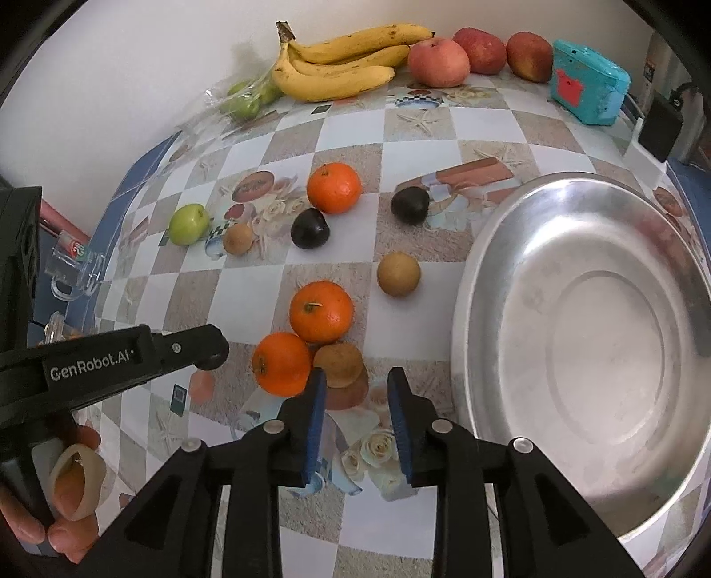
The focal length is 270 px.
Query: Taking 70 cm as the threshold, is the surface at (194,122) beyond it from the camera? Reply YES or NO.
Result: NO
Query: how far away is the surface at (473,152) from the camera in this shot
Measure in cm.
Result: 18.6
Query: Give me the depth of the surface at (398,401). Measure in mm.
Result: 95
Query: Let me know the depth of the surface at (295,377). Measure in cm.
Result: 13.9
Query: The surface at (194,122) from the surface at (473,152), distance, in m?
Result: 0.413
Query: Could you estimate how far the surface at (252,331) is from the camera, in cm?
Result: 18.7
